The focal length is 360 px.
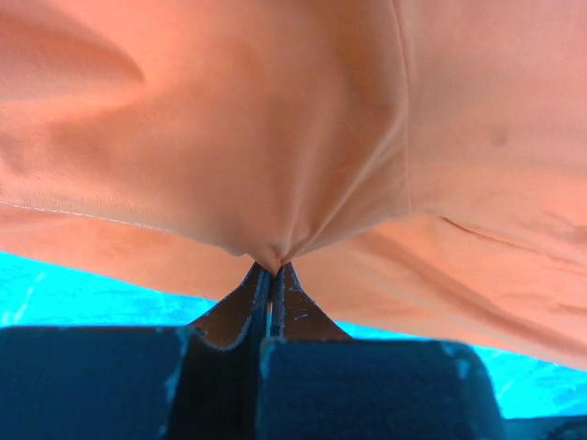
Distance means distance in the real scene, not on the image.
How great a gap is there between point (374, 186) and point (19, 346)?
0.140 metres

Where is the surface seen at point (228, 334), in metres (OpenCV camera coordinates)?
(-0.013, 0.023, 0.073)

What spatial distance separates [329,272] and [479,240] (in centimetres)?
8.1

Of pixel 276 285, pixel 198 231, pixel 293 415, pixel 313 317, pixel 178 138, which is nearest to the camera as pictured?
pixel 293 415

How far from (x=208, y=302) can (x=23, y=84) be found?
13.3 centimetres

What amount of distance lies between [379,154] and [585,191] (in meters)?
0.115

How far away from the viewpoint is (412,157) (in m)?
0.152

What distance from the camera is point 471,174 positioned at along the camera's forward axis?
0.531 feet

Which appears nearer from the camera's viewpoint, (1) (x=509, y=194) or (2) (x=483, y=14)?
(2) (x=483, y=14)

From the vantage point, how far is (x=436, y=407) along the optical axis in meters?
0.030

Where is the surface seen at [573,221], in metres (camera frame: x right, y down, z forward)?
(0.147, 0.001, 0.190)

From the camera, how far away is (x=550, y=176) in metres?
0.170

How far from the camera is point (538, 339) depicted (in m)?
0.266

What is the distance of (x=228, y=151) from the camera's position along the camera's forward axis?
0.140 meters

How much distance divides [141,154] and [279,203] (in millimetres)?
56

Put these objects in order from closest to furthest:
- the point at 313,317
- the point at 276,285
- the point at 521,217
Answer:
1. the point at 313,317
2. the point at 276,285
3. the point at 521,217

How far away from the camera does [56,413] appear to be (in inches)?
1.15

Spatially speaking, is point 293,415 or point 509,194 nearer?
point 293,415

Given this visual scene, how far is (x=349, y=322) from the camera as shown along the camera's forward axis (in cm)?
22.6

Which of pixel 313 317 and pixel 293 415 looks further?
pixel 313 317

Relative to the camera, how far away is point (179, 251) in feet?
0.562

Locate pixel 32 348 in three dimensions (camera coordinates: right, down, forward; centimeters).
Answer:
(-2.4, 1.2, 3.2)

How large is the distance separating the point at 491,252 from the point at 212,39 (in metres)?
0.175
